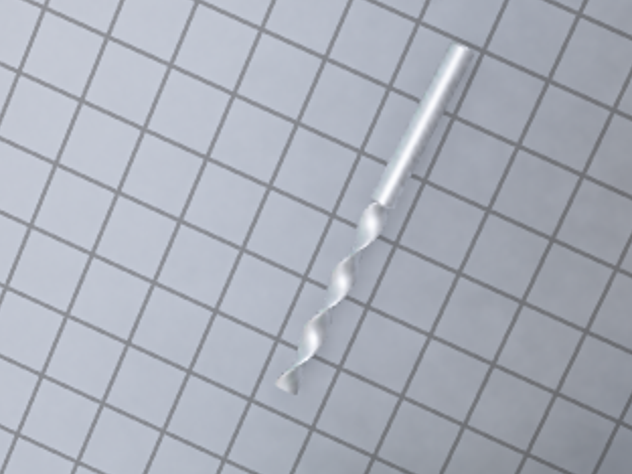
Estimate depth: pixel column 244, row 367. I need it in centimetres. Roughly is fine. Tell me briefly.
It's about 14 centimeters away.
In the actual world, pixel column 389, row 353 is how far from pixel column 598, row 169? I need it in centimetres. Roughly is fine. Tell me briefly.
That's roughly 4 centimeters.
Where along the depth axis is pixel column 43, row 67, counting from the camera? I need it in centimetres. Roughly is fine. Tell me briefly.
It's about 14 centimeters away.
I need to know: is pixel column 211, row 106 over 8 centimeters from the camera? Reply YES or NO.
YES
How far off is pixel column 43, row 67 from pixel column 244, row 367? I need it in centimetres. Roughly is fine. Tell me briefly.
~5 centimeters
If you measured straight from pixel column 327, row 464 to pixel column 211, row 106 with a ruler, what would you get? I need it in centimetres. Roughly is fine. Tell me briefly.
~6 centimeters
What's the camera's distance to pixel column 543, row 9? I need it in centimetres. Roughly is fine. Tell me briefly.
I'd say 12 centimeters.
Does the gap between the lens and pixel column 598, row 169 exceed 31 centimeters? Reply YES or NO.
NO
